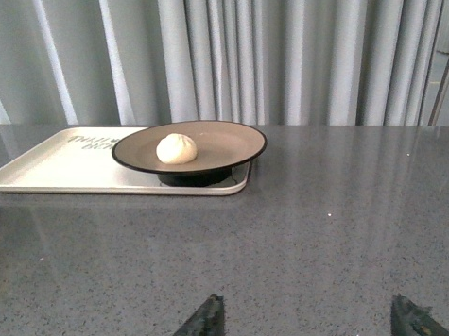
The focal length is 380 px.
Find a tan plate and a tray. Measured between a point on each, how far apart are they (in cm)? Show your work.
Tan plate: at (226, 143), depth ≈ 61.8 cm
Tray: at (73, 162), depth ≈ 61.7 cm
Offset across the image ≈ 25.5 cm
Depth offset = 61.8 − 61.7 = 0.1 cm
Distance = √(offset across the image² + depth offset²) = √(25.5² + 0.1²) = 25.5 cm
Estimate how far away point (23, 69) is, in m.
0.785
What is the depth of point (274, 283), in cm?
35.8
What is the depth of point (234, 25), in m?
0.710
